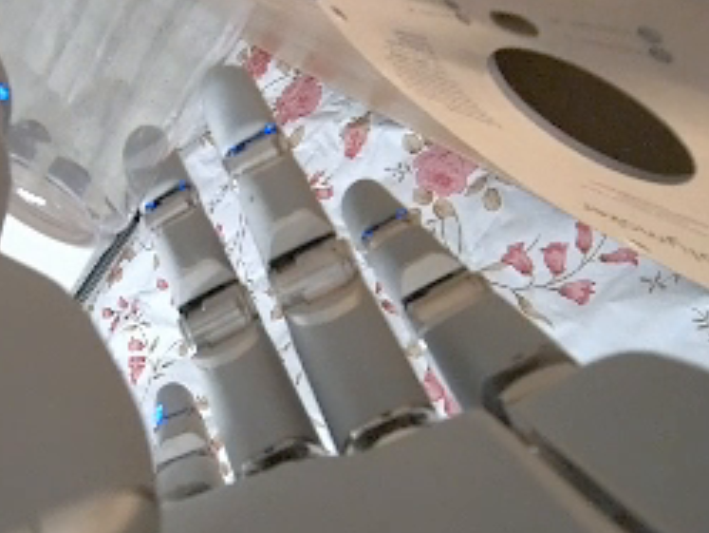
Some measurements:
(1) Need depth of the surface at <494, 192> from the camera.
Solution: 65.0 centimeters
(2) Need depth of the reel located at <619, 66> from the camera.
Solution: 15.8 centimeters
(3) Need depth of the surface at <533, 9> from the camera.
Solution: 15.6 centimeters
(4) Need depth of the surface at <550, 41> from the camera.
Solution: 16.4 centimeters
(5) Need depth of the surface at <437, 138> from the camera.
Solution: 66.0 centimeters
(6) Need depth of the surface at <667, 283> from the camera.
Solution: 56.8 centimeters
